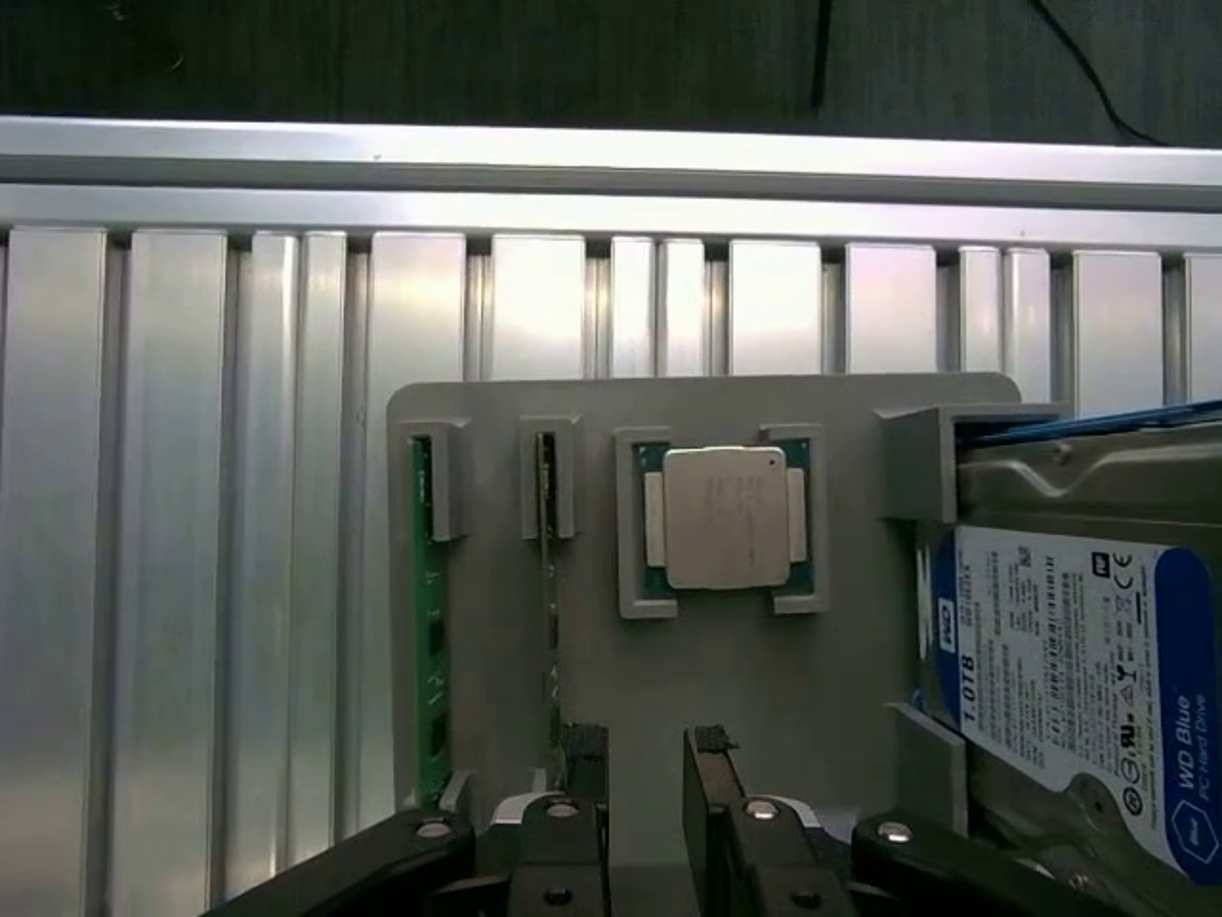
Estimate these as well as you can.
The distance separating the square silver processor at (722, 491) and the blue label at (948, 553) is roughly 6.7 centimeters.
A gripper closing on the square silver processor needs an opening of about 3.8 centimeters.
